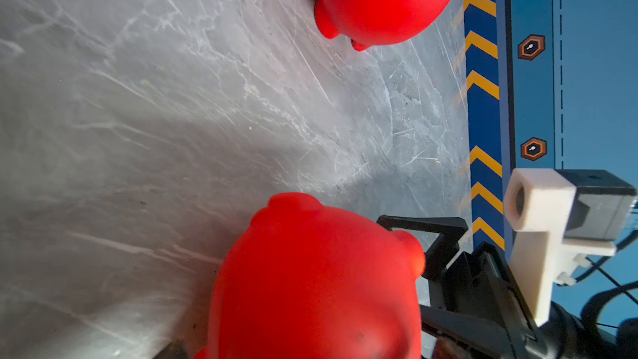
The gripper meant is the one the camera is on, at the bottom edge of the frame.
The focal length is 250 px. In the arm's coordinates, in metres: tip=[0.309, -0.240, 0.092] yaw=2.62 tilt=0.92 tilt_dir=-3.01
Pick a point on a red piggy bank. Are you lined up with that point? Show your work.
Red piggy bank: at (379, 15)
Where the gripper would land, going straight down: (312, 353)
Gap right in the image: about 0.087 m
Gap up in the image: about 0.179 m
Image right, in the arm's axes = (cos(yaw), sin(yaw)) = (cos(2.62), sin(2.62)) = (-0.867, 0.498)
Image up, in the arm's axes = (-sin(yaw), cos(yaw)) = (-0.498, -0.867)
Move = gap right * image right + gap up * image up = 0.087 * (-0.867, 0.498) + 0.179 * (-0.498, -0.867) = (-0.165, -0.112) m
Target = tip + move = (0.309, -0.240) + (-0.165, -0.112) = (0.144, -0.352) m
Distance to move = sqrt((-0.165)^2 + (-0.112)^2) = 0.199 m
Lined up (within 0.02 m)? 0.199 >= 0.02, so no
